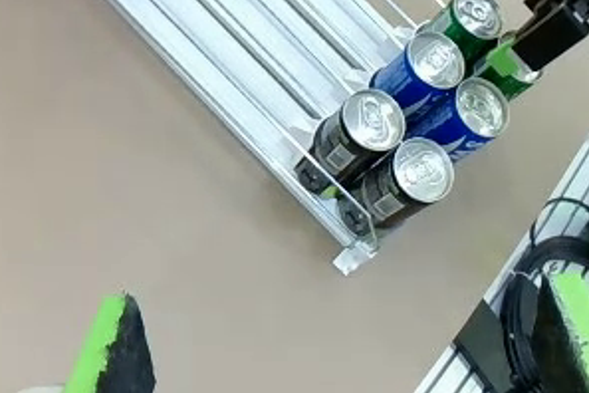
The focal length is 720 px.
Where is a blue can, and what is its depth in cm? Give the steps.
Pixel: (427, 70)
Edge pixels: (401, 53), (443, 96)
Span in the image = sqrt((443 - 401)^2 + (96 - 53)^2) = 60 px
True span ≈ 4.7 cm
Distance from the camera = focal length * true span / span in the image = 720 * 4.7 / 60 = 56.4 cm
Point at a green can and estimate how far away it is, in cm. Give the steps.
Pixel: (471, 20)
Edge pixels: (446, 3), (489, 50)
Span in the image = sqrt((489 - 446)^2 + (50 - 3)^2) = 64 px
True span ≈ 5.4 cm
Distance from the camera = focal length * true span / span in the image = 720 * 5.4 / 64 = 60.8 cm
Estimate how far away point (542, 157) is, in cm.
74.9
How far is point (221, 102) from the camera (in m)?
0.640
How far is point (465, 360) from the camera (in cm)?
77.6
